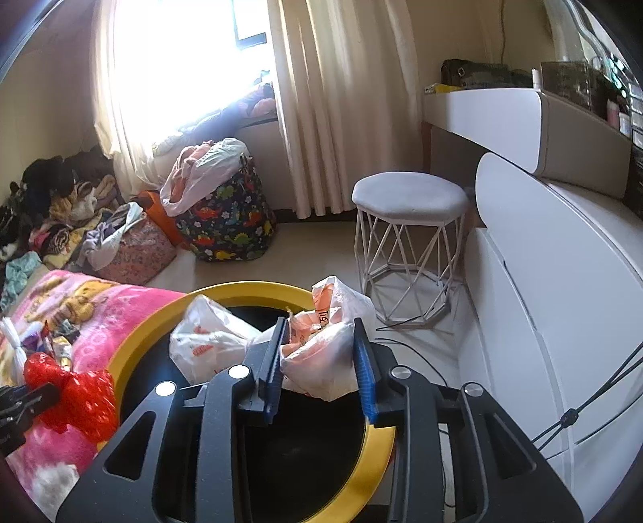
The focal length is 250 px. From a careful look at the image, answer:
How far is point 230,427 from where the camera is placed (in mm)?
52

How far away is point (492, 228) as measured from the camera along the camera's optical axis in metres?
0.436

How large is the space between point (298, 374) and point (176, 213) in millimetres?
1145

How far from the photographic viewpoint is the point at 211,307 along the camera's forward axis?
179 mm

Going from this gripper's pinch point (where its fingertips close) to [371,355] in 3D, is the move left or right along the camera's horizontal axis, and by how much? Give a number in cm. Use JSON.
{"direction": "right", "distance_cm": 1.9}

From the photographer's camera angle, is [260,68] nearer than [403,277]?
No

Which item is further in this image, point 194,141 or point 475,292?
point 194,141

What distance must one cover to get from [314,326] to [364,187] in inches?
26.02

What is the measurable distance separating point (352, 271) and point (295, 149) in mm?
634

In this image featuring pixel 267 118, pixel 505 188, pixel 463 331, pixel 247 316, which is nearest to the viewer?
pixel 247 316

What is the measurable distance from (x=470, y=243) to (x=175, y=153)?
1.761 m

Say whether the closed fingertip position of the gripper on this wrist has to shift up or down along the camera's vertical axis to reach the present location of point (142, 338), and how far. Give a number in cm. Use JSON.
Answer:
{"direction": "down", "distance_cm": 4.4}

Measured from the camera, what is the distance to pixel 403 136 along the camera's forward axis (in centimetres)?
99.0

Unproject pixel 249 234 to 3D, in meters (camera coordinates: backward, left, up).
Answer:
(-1.196, 0.351, 0.148)

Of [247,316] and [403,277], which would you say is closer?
[247,316]

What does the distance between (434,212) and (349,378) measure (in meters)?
0.544

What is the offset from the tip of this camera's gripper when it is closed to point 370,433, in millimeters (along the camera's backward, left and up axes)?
(-3, -32, -75)

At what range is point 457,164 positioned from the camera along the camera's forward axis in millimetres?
1042

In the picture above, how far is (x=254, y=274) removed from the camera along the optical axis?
1.172 meters

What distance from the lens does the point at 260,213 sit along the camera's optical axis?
123.5cm

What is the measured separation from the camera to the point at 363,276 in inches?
40.20

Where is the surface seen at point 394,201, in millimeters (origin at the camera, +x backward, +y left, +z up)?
(-602, -191, 161)

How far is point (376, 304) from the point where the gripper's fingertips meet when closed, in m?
0.804

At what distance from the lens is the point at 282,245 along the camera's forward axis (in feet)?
4.388

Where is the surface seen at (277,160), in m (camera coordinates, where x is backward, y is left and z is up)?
(-1.250, 0.232, 0.564)

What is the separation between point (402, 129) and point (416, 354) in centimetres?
94.5

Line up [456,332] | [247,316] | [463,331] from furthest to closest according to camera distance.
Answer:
1. [456,332]
2. [463,331]
3. [247,316]
